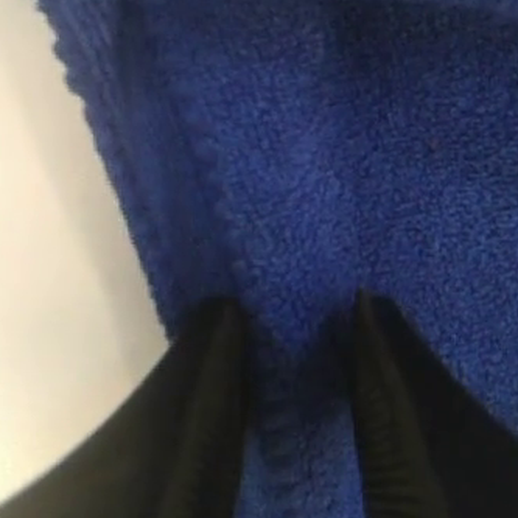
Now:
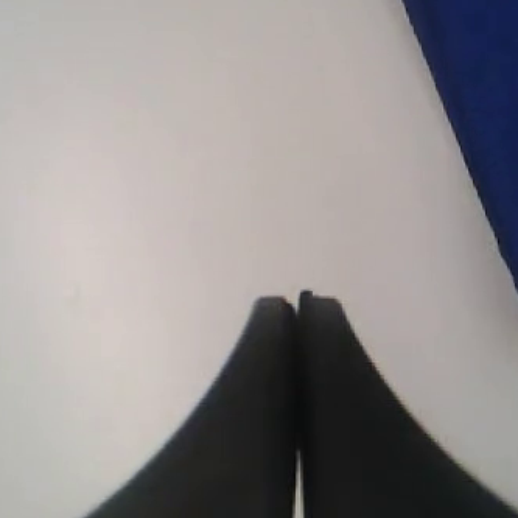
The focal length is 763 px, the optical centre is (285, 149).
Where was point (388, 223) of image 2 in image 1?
out of view
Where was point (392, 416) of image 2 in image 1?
on the gripper
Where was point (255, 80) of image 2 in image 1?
out of view
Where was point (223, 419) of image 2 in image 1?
on the gripper
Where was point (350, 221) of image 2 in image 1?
out of view
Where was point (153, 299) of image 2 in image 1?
out of view
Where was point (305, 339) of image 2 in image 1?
on the gripper
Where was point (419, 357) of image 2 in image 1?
out of view
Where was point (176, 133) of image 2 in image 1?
out of view
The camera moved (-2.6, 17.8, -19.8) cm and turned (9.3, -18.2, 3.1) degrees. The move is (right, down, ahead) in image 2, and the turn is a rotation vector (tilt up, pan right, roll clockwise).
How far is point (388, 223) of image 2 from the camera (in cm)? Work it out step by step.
Same point in image 1: out of view, so can't triangulate
Depth by eye ≈ 32.4 cm
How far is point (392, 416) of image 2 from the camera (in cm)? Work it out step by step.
Same point in image 1: it moves with the camera, so can't triangulate
Depth by eye ≈ 8.2 cm
